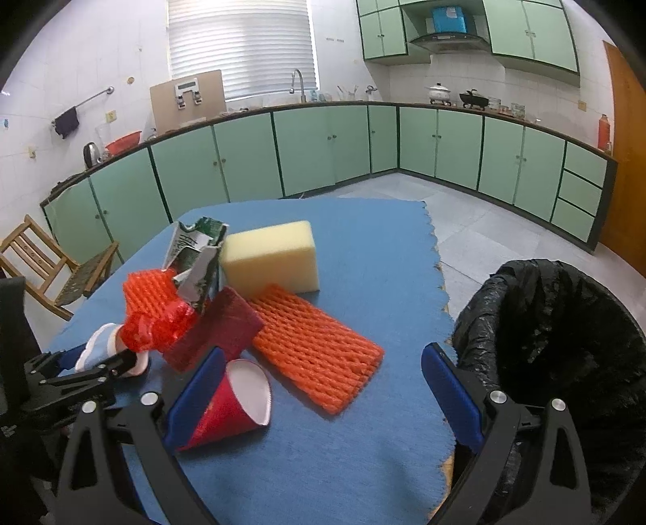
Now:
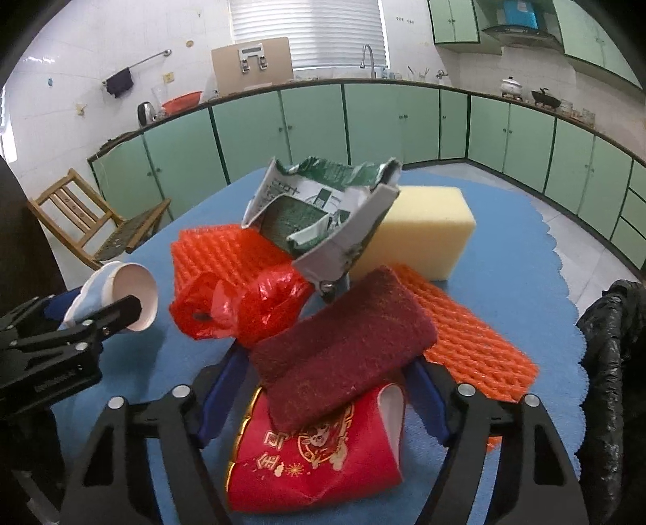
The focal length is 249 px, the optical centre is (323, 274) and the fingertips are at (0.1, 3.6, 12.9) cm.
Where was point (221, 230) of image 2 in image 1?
[153, 273]
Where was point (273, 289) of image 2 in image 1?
[175, 313]
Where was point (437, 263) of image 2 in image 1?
[296, 279]
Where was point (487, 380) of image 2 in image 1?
[329, 359]
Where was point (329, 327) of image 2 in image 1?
[204, 329]
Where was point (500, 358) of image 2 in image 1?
[341, 342]
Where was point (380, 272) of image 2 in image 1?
[225, 291]
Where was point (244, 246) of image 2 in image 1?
[168, 283]
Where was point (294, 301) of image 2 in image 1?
[189, 318]
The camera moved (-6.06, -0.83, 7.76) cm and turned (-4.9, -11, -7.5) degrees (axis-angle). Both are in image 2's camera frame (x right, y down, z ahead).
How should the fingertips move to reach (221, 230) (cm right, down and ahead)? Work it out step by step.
In image 1: (153, 273)
Lens distortion: too large to triangulate
Depth ≈ 18.2 cm
Right of the camera ≈ -8.0 cm
Down from the camera ≈ -3.5 cm
From the fingertips = (right, down, depth) − fingertips = (-8.0, -3.5, 18.2) − (0.1, 3.6, 12.9) = (-8.1, -7.1, 5.3) cm
Between the fingers? no
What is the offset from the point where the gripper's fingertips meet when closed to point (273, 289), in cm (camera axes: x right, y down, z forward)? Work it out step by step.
In image 1: (175, 313)
Lens distortion: too large to triangulate
Depth ≈ 12.6 cm
Right of the camera = (x − centre x) × depth / focal length = (273 − 323) × 12.6 / 249 = -2.5 cm
Down from the camera = (y − centre y) × depth / focal length = (289 − 274) × 12.6 / 249 = 0.8 cm
From the fingertips = (right, down, depth) − fingertips = (-2.5, 0.8, 12.6) − (0.1, 3.6, 12.9) = (-2.6, -2.8, -0.3) cm
Between the fingers? no
